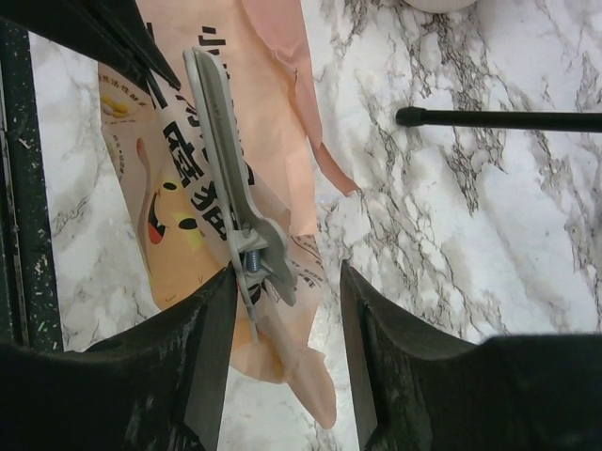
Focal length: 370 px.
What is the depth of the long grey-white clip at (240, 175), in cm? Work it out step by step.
Real size ≈ 9.2 cm
Edge pixels: (209, 54), (267, 279)
Size in the image = √((267 − 209)² + (279 − 54)²) = 232 px
Depth = focal length × real size / size in the image = 370 × 9.2 / 232 = 14.7 cm
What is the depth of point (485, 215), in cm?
35.5
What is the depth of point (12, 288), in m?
0.30
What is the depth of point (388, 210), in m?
0.34
